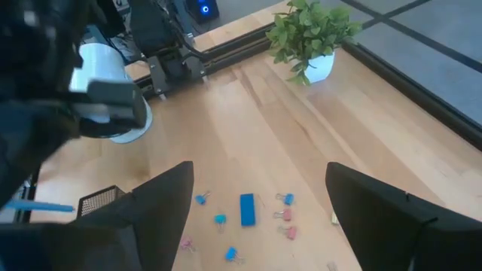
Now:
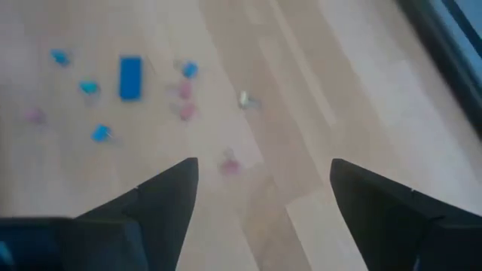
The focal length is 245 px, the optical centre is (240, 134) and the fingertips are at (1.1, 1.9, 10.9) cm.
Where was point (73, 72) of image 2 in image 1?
[209, 209]
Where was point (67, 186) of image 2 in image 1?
out of view
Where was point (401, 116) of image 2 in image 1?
out of view
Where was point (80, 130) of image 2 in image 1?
[216, 252]
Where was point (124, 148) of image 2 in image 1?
[248, 266]
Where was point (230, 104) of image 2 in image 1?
[325, 223]
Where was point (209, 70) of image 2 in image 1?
[303, 197]
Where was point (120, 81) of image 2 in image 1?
[240, 213]
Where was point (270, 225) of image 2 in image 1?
out of view
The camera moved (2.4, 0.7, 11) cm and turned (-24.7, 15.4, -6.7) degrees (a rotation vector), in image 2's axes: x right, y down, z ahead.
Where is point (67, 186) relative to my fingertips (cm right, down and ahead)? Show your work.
Same point in image 1: out of view, so can't triangulate
Depth by eye ≈ 23.6 cm
Right of the camera ≈ -17.0 cm
Down from the camera ≈ 5.1 cm
From the fingertips = (right, down, depth) - fingertips = (-17.0, 5.1, 23.6) - (1.1, 1.9, 10.9) = (-18.1, 3.2, 12.7) cm
If I closed now, would that point be between the fingertips? no
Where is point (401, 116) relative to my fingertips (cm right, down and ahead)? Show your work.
Same point in image 1: out of view, so can't triangulate
Depth by eye ≈ 28.1 cm
Right of the camera ≈ 18.8 cm
Down from the camera ≈ -2.1 cm
From the fingertips = (right, down, depth) - fingertips = (18.8, -2.1, 28.1) - (1.1, 1.9, 10.9) = (17.7, -4.0, 17.2) cm
If I closed now, would that point be between the fingertips? no
